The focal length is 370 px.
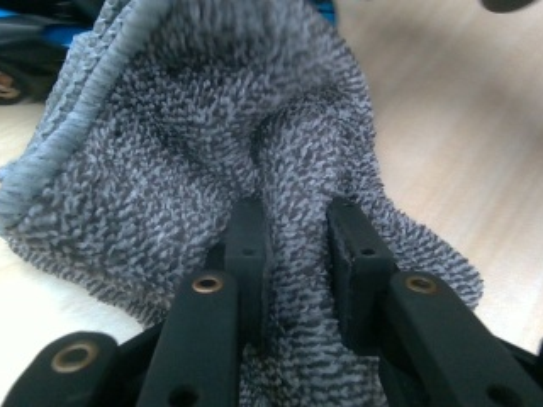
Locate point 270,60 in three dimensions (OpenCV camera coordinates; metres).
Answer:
(0.000, -0.031, 0.079)

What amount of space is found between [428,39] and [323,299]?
0.14m

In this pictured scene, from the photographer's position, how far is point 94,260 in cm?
6.7

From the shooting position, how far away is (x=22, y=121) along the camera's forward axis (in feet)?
0.39

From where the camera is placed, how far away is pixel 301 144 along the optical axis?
3.43 inches

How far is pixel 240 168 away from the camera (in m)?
0.09

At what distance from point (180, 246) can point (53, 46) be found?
0.08 metres

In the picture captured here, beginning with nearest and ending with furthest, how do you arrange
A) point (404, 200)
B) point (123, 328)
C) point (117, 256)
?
point (117, 256)
point (123, 328)
point (404, 200)

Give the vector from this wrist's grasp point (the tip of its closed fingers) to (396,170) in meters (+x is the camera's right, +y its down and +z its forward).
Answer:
(0.041, -0.020, 0.027)

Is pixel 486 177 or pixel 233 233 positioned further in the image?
pixel 486 177

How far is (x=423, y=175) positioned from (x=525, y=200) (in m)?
0.04

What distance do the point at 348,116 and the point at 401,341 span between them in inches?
2.20

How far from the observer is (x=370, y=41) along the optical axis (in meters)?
0.16

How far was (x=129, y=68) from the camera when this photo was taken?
2.80 inches

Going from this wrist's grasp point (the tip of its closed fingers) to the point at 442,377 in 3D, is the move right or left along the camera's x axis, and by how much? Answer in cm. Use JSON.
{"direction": "right", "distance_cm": 1.7}

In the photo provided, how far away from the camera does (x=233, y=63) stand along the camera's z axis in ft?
0.25

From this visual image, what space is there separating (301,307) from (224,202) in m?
0.03

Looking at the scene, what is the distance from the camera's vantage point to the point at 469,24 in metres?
0.18

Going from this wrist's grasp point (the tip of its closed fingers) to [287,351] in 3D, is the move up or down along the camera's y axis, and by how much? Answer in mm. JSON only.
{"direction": "down", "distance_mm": 22}

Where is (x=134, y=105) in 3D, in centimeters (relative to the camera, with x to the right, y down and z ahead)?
(-2.7, -2.0, 7.3)

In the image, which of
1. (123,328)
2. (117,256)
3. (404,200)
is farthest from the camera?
(404,200)

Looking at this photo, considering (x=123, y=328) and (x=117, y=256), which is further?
(x=123, y=328)

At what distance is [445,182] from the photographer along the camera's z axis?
143mm

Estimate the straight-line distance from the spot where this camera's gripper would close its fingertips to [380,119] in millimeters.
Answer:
65

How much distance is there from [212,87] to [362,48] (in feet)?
0.34

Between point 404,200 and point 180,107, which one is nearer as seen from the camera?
point 180,107

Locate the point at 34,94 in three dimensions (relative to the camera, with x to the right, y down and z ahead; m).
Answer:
(-0.078, -0.036, 0.117)
